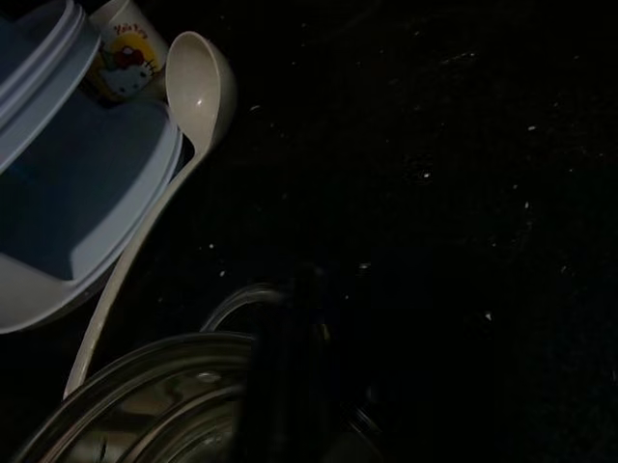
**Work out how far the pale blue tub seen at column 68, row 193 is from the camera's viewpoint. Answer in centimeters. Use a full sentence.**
The distance from the camera to the pale blue tub seen at column 68, row 193 comes out to 32.8 cm.

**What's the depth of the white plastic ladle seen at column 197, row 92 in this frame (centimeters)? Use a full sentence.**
The z-distance from the camera to the white plastic ladle seen at column 197, row 92 is 30.2 cm.

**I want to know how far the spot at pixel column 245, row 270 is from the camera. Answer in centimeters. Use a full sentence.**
The spot at pixel column 245, row 270 has a depth from the camera of 22.8 cm.

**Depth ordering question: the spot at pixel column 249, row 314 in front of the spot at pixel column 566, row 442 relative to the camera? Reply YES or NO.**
NO

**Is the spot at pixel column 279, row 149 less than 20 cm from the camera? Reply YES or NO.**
NO

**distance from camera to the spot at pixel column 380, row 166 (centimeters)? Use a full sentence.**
In camera coordinates, the spot at pixel column 380, row 166 has a depth of 22.3 cm.

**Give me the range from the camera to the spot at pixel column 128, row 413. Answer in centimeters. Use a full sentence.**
From the lens, the spot at pixel column 128, row 413 is about 14.5 cm away.

